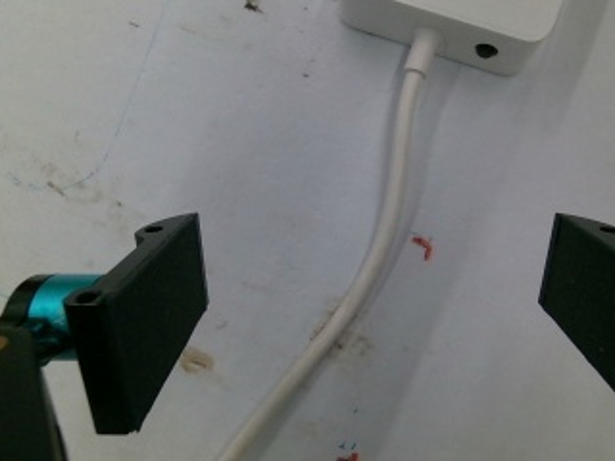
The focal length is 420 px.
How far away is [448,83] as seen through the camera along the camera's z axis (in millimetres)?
179

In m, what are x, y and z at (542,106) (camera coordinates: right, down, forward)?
(0.102, -0.054, 0.172)

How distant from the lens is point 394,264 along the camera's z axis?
7.01 inches

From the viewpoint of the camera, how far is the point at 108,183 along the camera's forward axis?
20.1cm

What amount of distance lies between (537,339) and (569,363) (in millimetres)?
16

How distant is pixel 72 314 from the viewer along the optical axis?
0.069 m

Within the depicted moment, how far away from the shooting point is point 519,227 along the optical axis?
0.560 feet

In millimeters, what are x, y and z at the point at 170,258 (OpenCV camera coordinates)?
(-29, 6, 91)

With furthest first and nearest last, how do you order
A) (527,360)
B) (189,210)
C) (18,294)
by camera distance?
(189,210)
(527,360)
(18,294)

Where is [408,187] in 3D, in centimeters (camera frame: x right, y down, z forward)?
(4.4, -1.9, 17.9)

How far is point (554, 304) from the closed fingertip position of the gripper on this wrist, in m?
0.047

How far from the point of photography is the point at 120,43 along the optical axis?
0.672ft

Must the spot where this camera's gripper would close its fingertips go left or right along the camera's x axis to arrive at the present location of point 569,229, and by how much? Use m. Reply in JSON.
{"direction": "right", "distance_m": 0.043}

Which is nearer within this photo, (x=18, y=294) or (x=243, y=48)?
(x=18, y=294)

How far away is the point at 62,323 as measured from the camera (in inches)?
2.98

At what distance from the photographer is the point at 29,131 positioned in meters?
0.209

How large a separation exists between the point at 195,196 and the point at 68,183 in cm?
6.3

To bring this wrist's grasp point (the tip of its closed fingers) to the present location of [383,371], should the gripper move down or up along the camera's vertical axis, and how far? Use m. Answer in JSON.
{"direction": "down", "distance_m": 0.053}

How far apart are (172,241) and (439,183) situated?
12.3cm

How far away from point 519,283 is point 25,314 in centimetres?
16.7

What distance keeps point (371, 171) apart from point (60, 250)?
0.149 m

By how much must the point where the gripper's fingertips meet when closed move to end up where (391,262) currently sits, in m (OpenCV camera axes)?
(0.019, 0.006, 0.066)

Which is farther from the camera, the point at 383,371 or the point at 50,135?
the point at 50,135

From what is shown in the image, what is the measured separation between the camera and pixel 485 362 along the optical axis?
17.0 cm

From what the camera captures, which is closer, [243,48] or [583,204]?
[583,204]

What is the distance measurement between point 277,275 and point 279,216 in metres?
0.026

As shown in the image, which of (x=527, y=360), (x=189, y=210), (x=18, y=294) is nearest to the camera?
(x=18, y=294)
